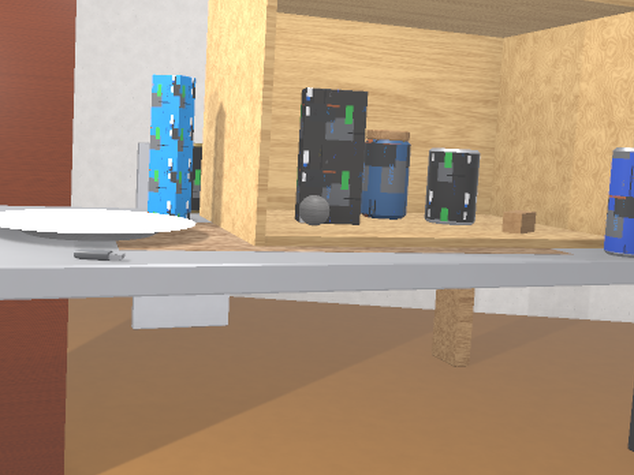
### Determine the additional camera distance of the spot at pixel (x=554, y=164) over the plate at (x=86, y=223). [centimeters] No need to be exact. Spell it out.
twenty-three centimetres

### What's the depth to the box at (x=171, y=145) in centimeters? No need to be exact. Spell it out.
ninety-five centimetres

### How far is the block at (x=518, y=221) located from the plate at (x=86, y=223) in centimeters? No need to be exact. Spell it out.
fifty-seven centimetres

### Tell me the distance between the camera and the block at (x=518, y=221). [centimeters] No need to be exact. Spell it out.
ninety-nine centimetres

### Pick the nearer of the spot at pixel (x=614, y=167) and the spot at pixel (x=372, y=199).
the spot at pixel (x=614, y=167)

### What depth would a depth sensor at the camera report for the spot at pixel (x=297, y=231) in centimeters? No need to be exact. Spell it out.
eighty-eight centimetres

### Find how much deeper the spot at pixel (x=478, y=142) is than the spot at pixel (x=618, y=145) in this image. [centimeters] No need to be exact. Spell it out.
twenty-six centimetres

